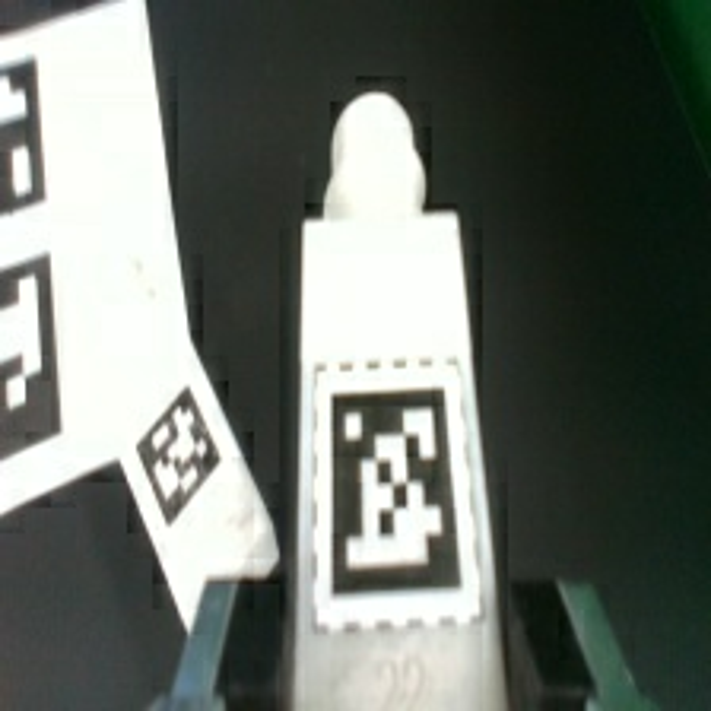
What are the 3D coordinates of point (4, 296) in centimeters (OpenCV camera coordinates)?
(-13.9, -1.2, 19.7)

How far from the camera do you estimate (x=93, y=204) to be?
210 millimetres

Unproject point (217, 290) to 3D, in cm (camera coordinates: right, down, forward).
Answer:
(-5.9, -1.4, 20.7)

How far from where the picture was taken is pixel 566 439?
8.05 inches

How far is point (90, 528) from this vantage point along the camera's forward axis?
18.1cm

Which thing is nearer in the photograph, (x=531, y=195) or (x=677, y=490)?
(x=677, y=490)

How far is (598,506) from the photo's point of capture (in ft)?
0.65

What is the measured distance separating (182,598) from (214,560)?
0.01 m

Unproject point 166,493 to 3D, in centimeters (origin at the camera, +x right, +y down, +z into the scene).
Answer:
(-6.1, 2.5, 15.8)

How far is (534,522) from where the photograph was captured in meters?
0.20

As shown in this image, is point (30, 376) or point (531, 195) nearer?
point (30, 376)

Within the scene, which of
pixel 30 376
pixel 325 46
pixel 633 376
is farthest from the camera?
pixel 325 46

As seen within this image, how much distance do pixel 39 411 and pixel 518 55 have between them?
8.98 inches

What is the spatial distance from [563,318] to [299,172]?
0.12 meters

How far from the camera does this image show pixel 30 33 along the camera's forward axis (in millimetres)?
228

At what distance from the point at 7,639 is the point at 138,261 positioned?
0.09 meters

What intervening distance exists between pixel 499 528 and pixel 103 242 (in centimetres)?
17.2

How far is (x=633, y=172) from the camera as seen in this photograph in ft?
0.78

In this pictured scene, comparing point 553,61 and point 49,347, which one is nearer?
point 49,347

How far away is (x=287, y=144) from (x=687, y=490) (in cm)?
18.6

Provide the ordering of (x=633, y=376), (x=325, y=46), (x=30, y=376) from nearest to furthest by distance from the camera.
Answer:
(x=30, y=376), (x=633, y=376), (x=325, y=46)

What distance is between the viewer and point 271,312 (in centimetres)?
20.7

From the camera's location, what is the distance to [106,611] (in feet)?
0.58
